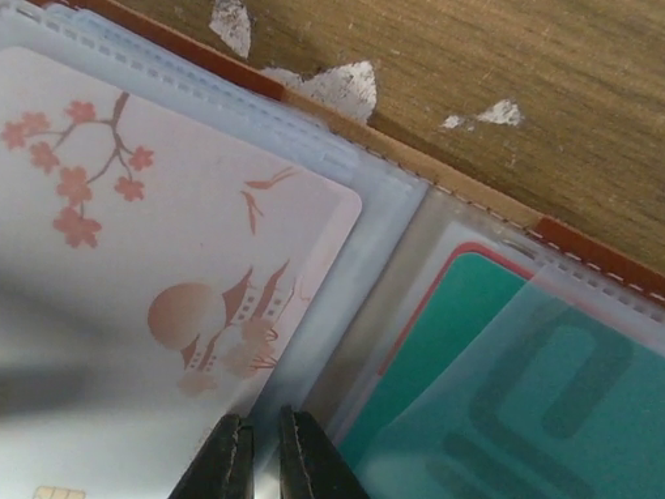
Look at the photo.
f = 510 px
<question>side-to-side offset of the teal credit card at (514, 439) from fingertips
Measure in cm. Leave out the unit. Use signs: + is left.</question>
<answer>-3.7</answer>
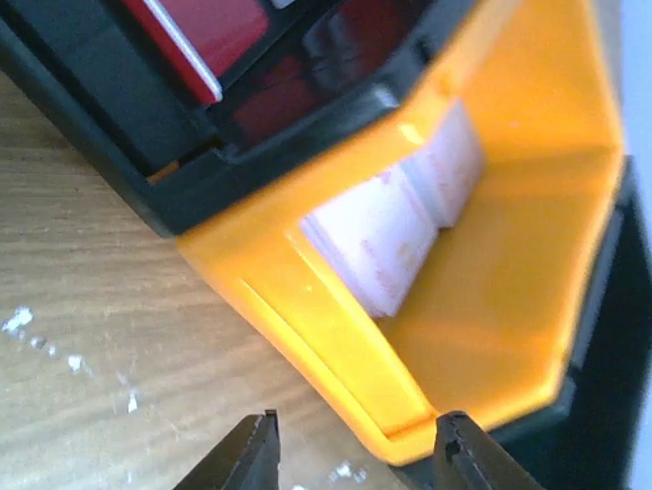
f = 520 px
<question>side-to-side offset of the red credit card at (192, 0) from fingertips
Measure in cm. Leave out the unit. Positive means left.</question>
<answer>+5.0</answer>
